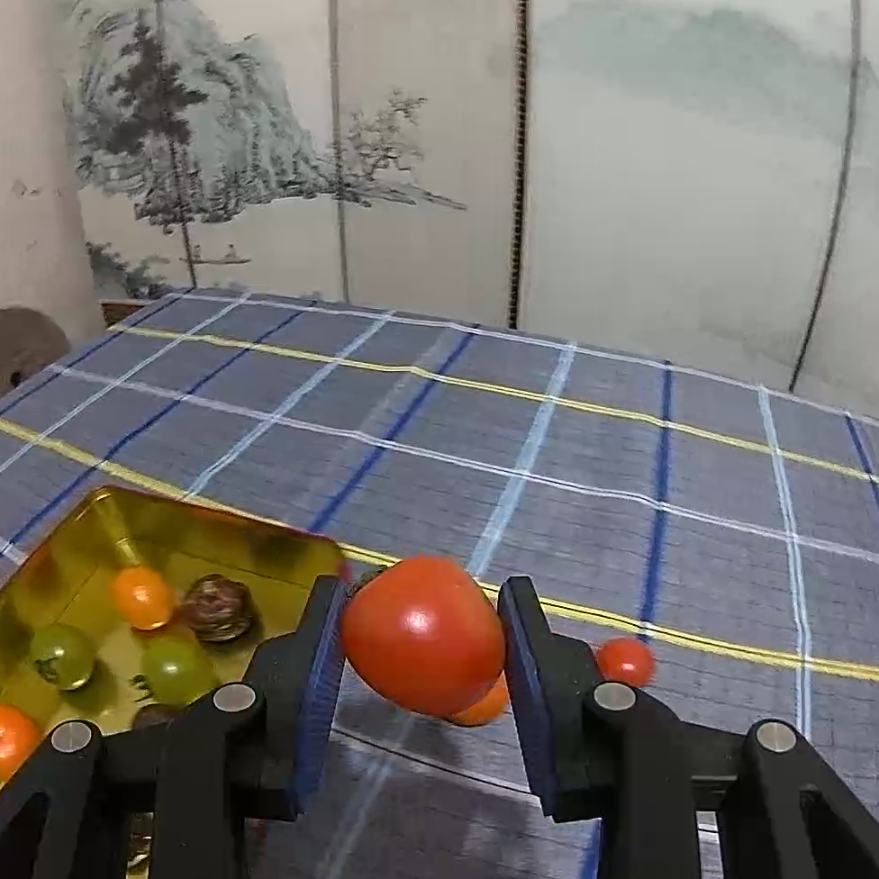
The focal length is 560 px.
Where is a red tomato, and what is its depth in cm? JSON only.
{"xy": [422, 636], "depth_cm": 10.7}
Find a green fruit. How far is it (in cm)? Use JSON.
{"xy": [62, 653], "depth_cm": 22.8}
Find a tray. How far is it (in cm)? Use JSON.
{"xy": [182, 547], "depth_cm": 32.0}
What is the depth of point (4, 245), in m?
1.297
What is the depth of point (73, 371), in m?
0.547
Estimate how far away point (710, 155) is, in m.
0.642
